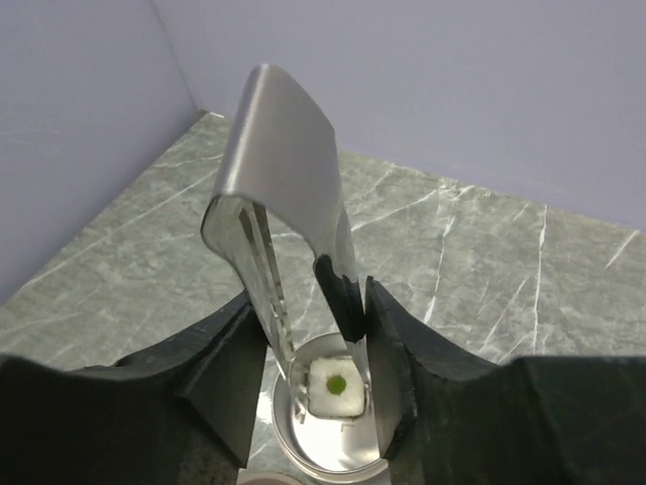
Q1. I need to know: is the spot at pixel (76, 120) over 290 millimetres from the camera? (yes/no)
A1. yes

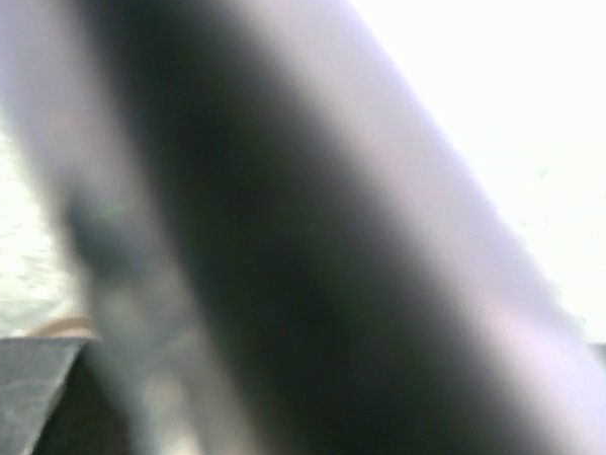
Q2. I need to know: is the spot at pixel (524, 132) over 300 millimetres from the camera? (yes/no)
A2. yes

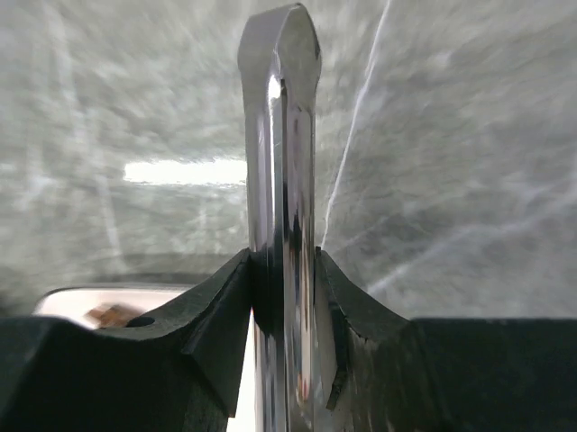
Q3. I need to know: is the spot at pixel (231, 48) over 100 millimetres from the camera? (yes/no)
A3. yes

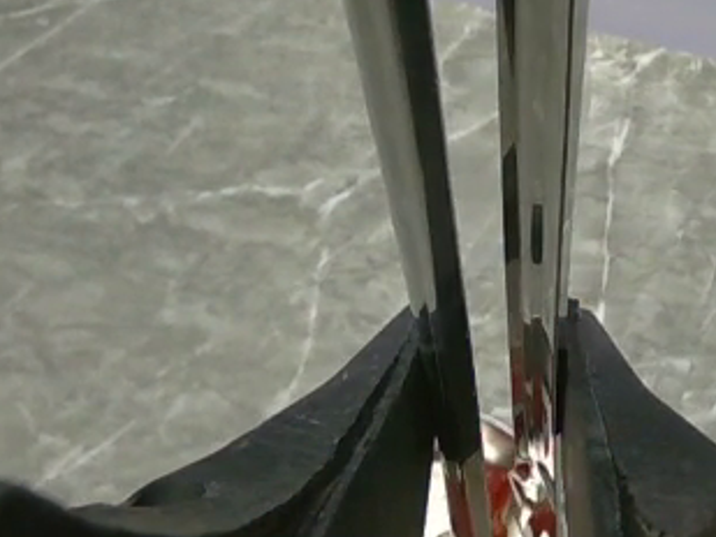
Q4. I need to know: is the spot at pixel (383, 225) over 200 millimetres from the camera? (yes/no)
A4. yes

